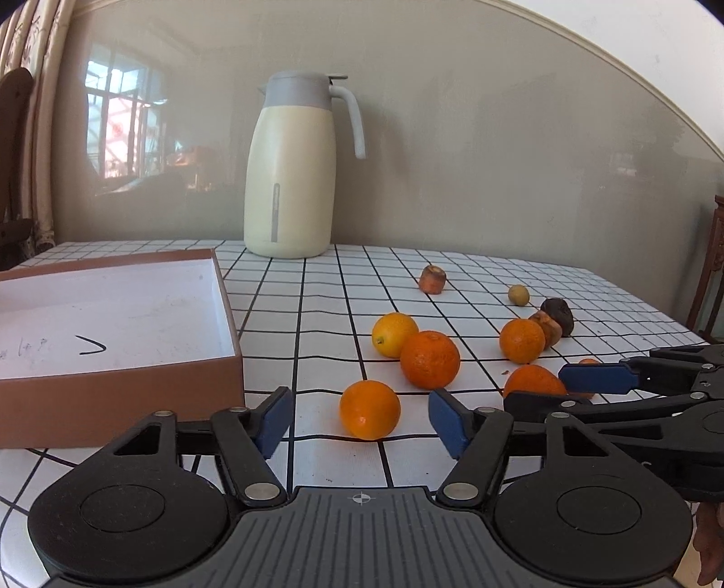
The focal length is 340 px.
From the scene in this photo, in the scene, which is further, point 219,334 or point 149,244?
point 149,244

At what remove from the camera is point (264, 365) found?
224mm

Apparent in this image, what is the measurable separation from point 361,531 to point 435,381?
16.4cm

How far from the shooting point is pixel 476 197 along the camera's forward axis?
0.593 metres

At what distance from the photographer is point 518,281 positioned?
48.5cm

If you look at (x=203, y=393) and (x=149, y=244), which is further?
(x=149, y=244)

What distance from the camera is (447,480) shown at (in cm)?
6.5

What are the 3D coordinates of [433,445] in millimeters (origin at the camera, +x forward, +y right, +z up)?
(169, 38, -71)

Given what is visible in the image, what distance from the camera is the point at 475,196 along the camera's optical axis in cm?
59.2

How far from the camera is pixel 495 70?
19.35 inches

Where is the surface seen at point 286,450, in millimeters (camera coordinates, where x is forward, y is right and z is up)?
(157, -38, -69)

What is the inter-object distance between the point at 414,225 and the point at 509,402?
1.566 feet

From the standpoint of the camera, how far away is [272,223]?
43.0 cm

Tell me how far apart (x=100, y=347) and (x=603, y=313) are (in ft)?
1.915

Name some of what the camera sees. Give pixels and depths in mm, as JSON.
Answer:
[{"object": "box", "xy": [122, 344], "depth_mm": 213}]

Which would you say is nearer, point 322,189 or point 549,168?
point 322,189

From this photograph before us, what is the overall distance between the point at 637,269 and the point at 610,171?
0.304 m

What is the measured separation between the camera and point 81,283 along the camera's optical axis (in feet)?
0.826
